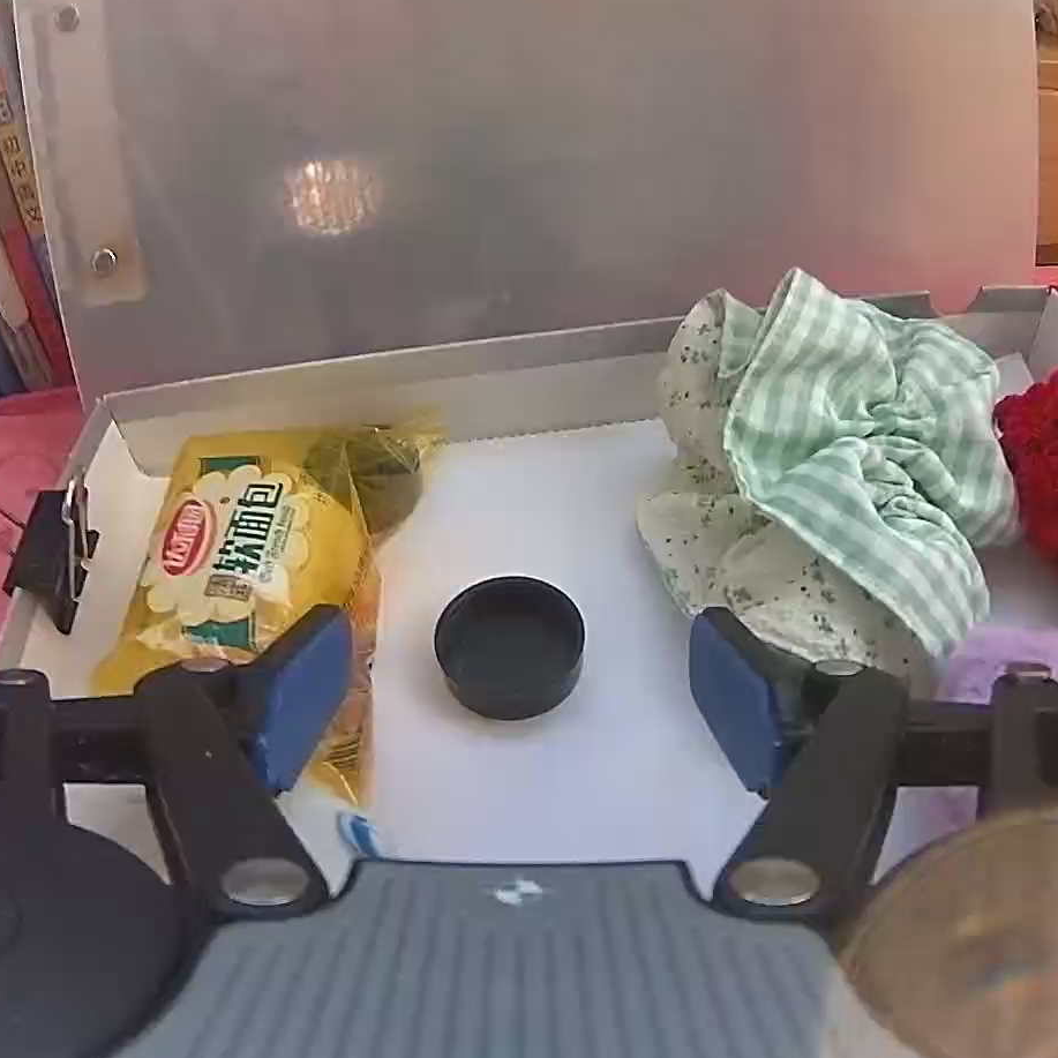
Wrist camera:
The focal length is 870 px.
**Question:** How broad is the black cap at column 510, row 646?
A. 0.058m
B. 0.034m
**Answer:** B

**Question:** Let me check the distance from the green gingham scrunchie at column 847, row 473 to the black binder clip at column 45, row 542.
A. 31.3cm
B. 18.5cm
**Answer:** B

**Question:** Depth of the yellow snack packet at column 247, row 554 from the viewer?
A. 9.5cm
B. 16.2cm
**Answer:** B

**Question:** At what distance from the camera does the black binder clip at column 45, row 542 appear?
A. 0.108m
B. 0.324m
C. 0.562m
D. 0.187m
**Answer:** D

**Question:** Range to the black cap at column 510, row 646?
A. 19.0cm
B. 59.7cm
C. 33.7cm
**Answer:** A

